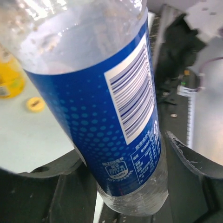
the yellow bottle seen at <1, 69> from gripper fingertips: 27 centimetres
